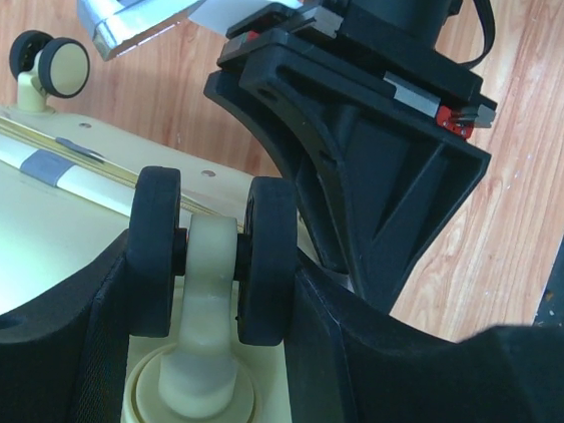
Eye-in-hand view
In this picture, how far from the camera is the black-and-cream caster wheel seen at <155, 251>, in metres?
0.118 m
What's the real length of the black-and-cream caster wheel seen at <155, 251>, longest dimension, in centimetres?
4.9 cm
